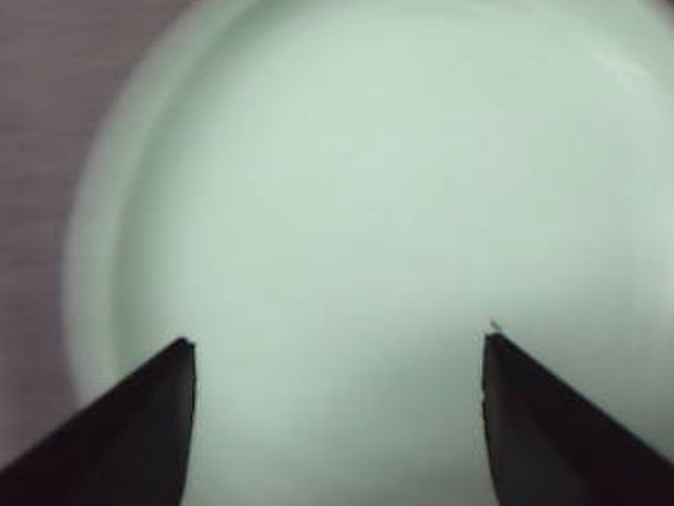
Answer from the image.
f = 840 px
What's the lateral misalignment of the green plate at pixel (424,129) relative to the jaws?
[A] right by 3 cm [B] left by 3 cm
A
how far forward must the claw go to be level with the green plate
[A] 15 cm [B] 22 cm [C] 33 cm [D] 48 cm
A
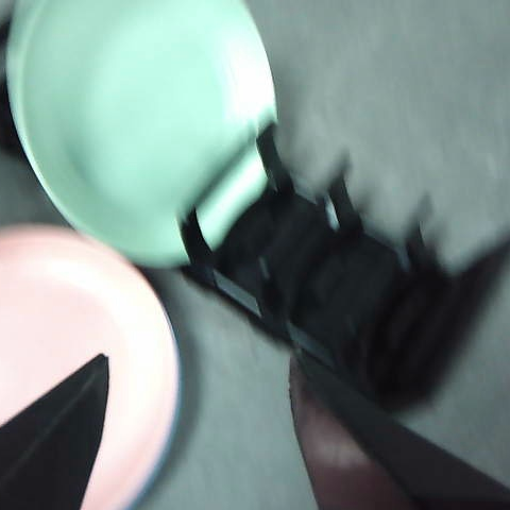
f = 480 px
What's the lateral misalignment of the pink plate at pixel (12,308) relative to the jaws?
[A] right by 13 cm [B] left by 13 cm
B
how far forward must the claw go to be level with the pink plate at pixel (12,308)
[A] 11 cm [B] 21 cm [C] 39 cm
B
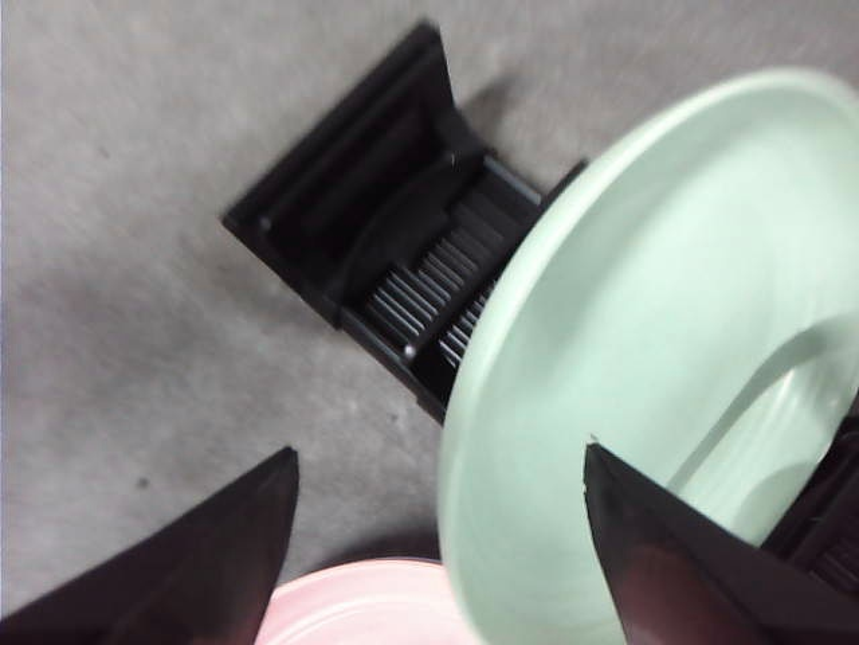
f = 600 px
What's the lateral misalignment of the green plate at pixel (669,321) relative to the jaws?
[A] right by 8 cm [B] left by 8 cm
A
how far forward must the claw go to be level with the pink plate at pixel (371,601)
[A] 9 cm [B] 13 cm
A
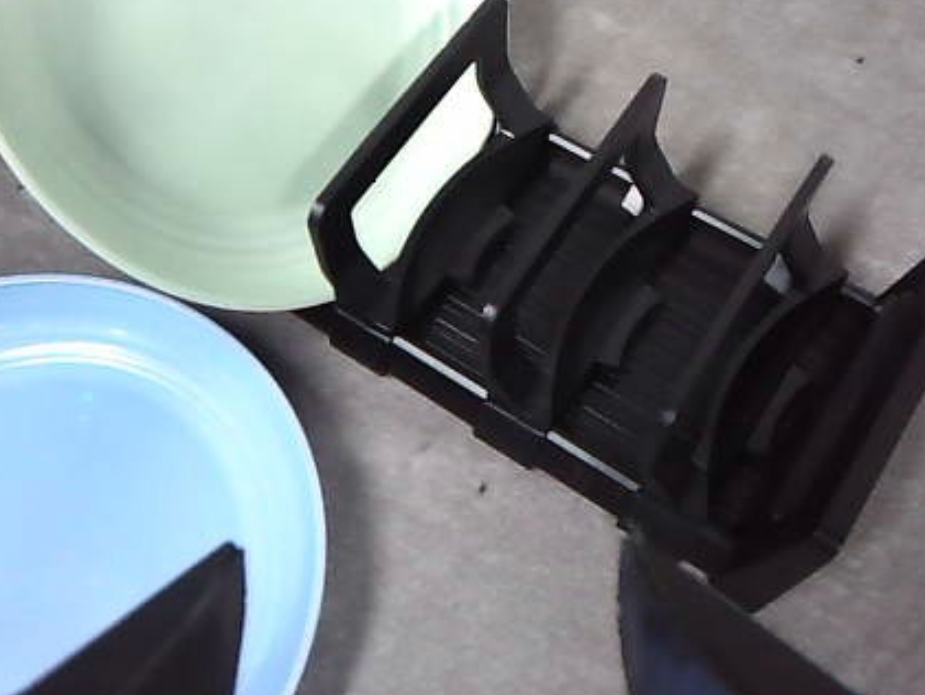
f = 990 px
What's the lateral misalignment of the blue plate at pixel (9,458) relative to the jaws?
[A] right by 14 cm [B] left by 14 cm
B
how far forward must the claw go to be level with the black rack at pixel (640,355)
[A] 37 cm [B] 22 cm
B
